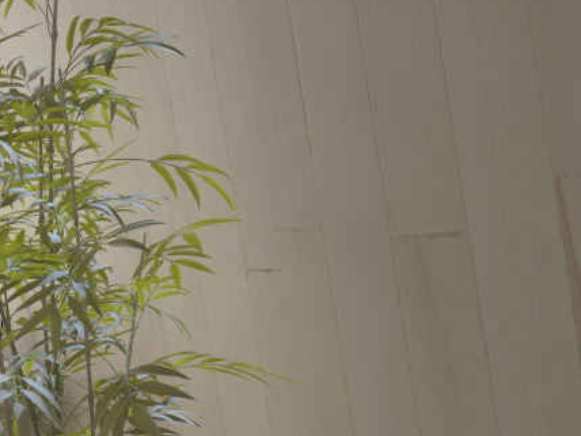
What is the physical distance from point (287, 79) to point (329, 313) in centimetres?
45

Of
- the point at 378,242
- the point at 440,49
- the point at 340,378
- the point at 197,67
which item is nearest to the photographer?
the point at 440,49

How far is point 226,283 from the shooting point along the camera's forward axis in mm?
2561

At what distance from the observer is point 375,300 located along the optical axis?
7.21ft

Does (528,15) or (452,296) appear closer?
(528,15)

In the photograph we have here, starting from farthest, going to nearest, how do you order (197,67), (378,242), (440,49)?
1. (197,67)
2. (378,242)
3. (440,49)

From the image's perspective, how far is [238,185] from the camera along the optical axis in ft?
8.11

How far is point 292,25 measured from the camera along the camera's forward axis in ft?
7.40

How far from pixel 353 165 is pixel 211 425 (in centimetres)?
81

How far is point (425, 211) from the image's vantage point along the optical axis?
2.06 meters

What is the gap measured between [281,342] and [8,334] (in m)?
0.62

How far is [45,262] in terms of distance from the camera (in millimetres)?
2053

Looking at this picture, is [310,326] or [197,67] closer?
[310,326]

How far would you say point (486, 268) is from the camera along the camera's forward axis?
1.98 meters

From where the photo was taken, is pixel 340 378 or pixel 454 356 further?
pixel 340 378

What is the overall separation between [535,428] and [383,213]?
0.45 m

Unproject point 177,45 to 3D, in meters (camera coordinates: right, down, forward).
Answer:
(-0.24, -0.37, 2.56)

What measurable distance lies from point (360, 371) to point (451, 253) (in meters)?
0.35

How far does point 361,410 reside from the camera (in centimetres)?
228

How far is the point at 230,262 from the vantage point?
8.32 feet

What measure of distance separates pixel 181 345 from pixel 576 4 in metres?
1.32

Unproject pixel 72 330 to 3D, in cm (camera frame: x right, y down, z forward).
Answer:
(-41, 21, 224)

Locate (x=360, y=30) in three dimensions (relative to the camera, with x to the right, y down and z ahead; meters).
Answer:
(0.12, -0.33, 2.12)
